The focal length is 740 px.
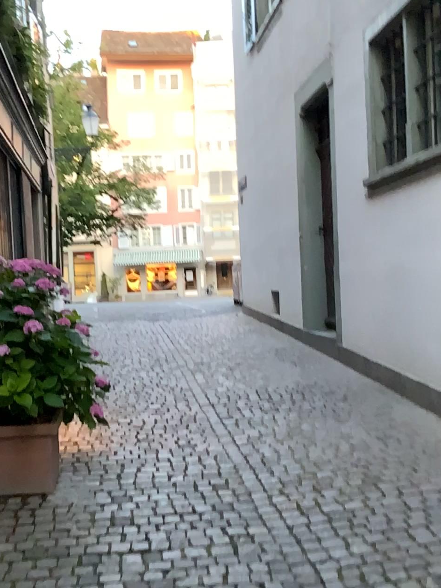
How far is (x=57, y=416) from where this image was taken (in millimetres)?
4217

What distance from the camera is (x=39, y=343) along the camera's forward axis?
4060mm

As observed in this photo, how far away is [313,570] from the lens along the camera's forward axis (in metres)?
3.06

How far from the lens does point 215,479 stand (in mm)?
4183

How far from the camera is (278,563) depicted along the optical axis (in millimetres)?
3135

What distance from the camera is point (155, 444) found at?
4879 mm

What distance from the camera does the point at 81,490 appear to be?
407cm

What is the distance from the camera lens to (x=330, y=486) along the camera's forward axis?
3992mm

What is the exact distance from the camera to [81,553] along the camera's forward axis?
326 centimetres
